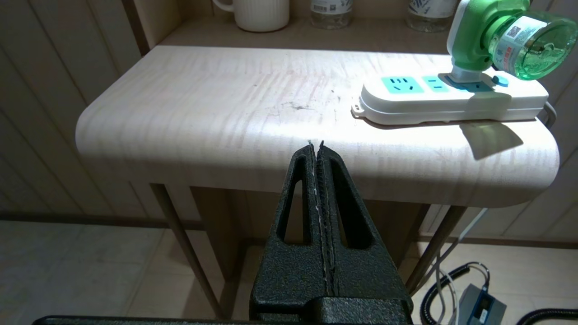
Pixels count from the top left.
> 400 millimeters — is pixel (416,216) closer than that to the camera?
No.
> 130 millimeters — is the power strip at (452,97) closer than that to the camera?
No.
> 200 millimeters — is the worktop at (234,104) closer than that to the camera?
No.
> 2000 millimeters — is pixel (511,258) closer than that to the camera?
Yes.
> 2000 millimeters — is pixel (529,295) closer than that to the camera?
Yes.
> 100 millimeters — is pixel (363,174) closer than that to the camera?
No.
